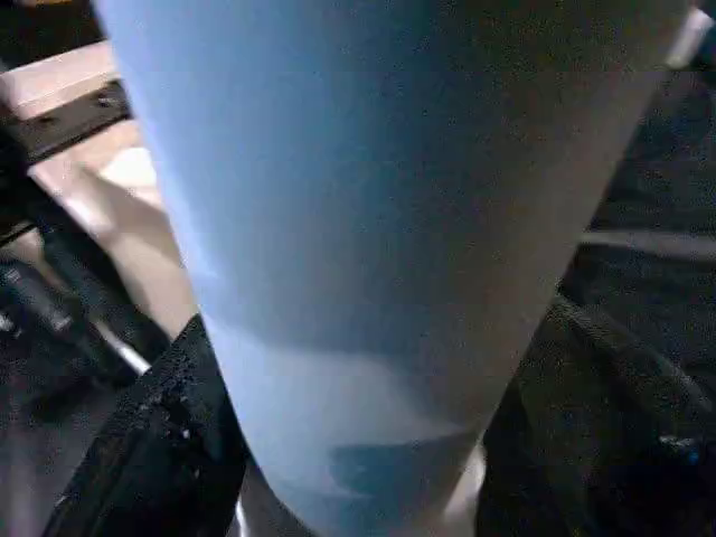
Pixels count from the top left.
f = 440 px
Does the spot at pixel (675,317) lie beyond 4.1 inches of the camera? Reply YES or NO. YES
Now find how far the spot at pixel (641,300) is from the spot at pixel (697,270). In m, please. 0.055
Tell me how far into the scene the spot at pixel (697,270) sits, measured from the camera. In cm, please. 27.5
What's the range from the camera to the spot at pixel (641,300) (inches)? 10.0
